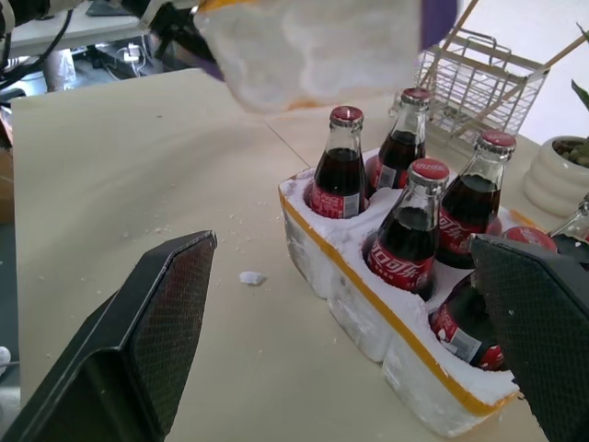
Prompt: Find the distance between point <385, 364> and point <338, 194>. (in mm)
Response: 147mm.

Prompt: So how far away from us is point <19, 117> in this picture in mm?
Response: 661mm.

Prompt: Do you think point <274, 261> or point <450, 383> is closer to the camera?
Response: Point <450, 383>.

Prompt: What is the true 3D distance from point <450, 383> to point <419, 388> in mm?
Response: 40mm.

Prompt: Looking at this photo, what's the depth of point <385, 364> in mm?
Response: 295mm.

Prompt: Work out how far point <311, 271> is from the camera's viewpoint. (in mm)
Response: 366mm.

